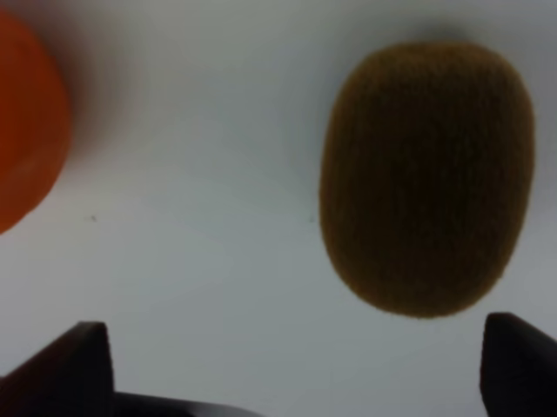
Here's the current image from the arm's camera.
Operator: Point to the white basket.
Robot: I don't see a white basket.
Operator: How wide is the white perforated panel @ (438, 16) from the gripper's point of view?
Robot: There isn't a white perforated panel in this view.
